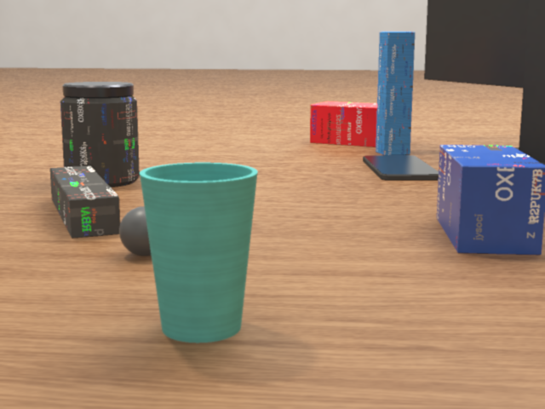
(1) camera to the box at (84, 202) distance pls
Roughly is fine. Use a full sentence.
Solution: Judging by eye, the box at (84, 202) is 67 cm from the camera.
(2) In terms of distance to the camera, which is greater: the point at (73, 85) or the cup at (199, 245)? Use a full sentence.
Solution: From the camera's viewpoint, the farther of the point at (73, 85) and the cup at (199, 245) is the point at (73, 85).
(3) Ranking the point at (327, 342) and the point at (513, 85) by distance from the camera, which comes out farther? Use a full sentence.
Solution: Between the point at (327, 342) and the point at (513, 85), the greater distance from the camera belongs to the point at (513, 85).
